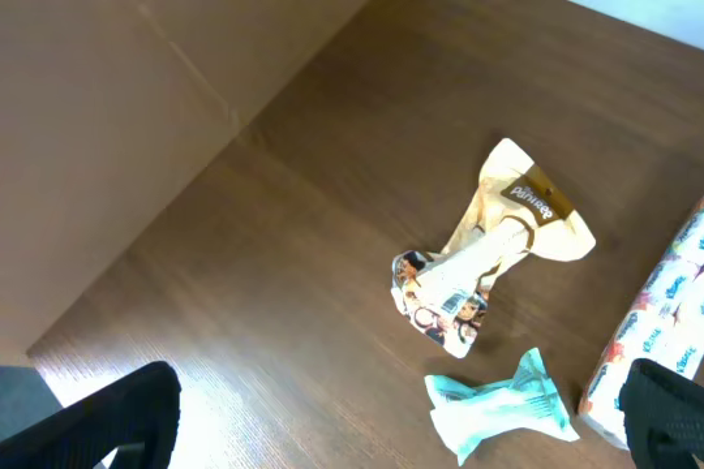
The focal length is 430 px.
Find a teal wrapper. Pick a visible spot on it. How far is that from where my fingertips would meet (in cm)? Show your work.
Where the fingertips would meet: at (412, 385), depth ≈ 9.5 cm
Teal wrapper: at (501, 412), depth ≈ 36.5 cm
Ahead = object depth − fingertip depth = 36.5 − 9.5 = 27.0 cm
Right of the fingertips ≈ 7.4 cm
Down from the fingertips ≈ 11.9 cm
Straight-line distance = √(ahead² + right² + down²) = √(27.0² + 7.4² + 11.9²) = 30.4 cm
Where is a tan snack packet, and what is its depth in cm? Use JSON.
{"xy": [501, 241], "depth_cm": 43.0}
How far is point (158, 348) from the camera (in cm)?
48.9
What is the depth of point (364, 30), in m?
0.632
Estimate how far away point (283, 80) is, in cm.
60.7
